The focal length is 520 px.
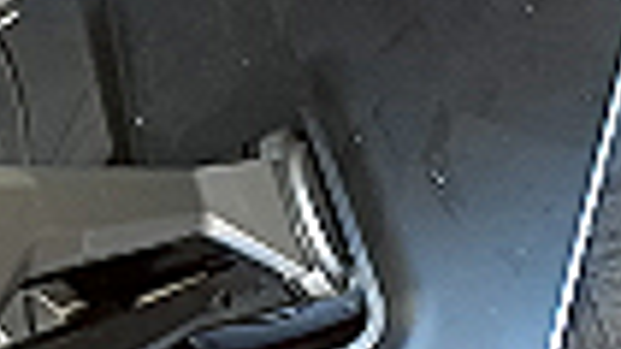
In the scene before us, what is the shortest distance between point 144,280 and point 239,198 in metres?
0.079

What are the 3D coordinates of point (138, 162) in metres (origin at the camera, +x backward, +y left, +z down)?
(-0.493, 0.168, -0.012)

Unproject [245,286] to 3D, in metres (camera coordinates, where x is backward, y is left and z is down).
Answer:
(-0.279, 0.036, 0.062)

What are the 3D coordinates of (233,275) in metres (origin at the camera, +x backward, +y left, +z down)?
(-0.270, 0.041, 0.053)

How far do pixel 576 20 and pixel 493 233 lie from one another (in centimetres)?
15.9

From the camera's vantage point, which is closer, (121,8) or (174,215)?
(174,215)

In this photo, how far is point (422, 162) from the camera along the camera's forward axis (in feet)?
1.307

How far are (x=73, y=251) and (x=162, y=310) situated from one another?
60 mm

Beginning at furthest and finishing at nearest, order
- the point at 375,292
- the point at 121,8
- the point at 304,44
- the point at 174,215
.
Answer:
1. the point at 121,8
2. the point at 304,44
3. the point at 375,292
4. the point at 174,215

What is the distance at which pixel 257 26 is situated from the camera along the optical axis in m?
0.485

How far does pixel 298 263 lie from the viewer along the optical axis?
1.030ft

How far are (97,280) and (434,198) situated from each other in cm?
24.3

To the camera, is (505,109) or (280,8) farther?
(280,8)

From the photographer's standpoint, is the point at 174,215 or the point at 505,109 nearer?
the point at 174,215

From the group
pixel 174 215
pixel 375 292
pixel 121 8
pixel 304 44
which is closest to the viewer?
pixel 174 215

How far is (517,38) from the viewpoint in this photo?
1.286 ft

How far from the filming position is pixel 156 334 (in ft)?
0.645

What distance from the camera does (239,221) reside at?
0.897 ft

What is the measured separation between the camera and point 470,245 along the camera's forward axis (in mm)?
382

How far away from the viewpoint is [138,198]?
202mm

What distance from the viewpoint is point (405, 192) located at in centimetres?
39.8

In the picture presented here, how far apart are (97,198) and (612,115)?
34.0 centimetres

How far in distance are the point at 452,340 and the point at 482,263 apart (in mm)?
59
